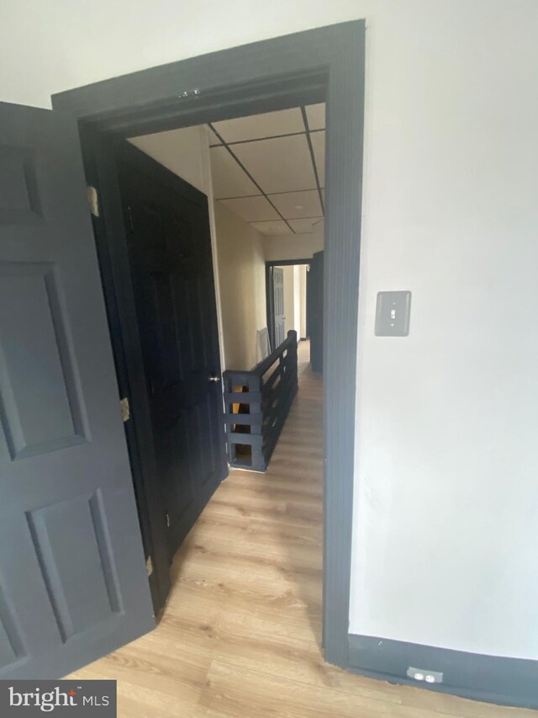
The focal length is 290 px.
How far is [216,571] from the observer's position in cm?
166

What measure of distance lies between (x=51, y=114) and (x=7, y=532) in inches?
54.0

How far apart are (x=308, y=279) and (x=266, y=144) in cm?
365

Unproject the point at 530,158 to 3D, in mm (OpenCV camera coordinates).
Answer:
(669, -513, 756)

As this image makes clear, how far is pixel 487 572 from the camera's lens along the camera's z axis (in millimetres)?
1012

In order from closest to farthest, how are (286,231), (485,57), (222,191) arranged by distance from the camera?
(485,57), (222,191), (286,231)

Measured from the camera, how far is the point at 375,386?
37.5 inches

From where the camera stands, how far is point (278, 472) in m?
2.57

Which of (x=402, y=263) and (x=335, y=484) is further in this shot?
(x=335, y=484)

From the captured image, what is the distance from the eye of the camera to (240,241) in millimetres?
3881

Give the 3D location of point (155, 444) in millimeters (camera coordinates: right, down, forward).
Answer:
(-583, 438, 1521)

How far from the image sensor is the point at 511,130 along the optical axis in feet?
2.47

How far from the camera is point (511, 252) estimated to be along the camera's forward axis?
807 millimetres

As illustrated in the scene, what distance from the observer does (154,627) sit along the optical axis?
1.37 metres

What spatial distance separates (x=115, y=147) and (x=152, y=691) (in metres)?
2.18

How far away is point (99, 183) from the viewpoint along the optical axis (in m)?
1.11

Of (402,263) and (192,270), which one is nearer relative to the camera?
(402,263)

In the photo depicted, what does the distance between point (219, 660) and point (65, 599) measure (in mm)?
679

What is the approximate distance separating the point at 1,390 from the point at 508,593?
1.82 m

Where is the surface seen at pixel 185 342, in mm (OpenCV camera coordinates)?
(-513, -103, 1809)

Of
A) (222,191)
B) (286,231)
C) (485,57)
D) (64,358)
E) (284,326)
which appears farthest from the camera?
(284,326)

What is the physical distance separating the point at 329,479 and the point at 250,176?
2537mm

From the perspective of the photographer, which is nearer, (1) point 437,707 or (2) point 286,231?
(1) point 437,707
